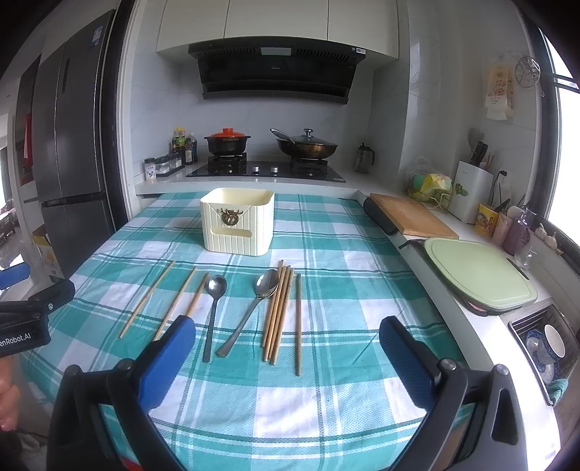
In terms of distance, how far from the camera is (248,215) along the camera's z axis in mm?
467

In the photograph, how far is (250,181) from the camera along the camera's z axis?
0.881 meters

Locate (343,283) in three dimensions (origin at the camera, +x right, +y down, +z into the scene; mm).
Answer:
(120, 69, 453)

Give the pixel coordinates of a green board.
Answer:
(478, 270)

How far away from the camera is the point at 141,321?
31.8 cm

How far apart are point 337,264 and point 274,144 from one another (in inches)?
43.27

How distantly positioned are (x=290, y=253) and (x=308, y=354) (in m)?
0.282

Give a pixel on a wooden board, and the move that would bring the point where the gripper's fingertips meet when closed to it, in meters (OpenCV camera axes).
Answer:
(411, 217), offset (0.389, -0.141, 0.481)

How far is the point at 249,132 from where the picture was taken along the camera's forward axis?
127.9 cm

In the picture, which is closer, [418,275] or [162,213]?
[418,275]

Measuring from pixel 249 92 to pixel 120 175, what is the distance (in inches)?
34.06

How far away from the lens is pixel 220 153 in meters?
1.049

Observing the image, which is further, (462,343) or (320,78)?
(320,78)

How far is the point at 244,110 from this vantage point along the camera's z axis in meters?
1.200

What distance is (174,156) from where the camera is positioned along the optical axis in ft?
3.423

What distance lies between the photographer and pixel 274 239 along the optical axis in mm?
593

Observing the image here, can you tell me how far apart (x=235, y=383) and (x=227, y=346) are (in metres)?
0.064

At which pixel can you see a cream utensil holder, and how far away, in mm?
(237, 225), 481 mm

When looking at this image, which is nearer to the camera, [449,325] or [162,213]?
[449,325]

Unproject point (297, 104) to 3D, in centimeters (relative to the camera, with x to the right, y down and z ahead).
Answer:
(6.9, -92.2, 119.1)
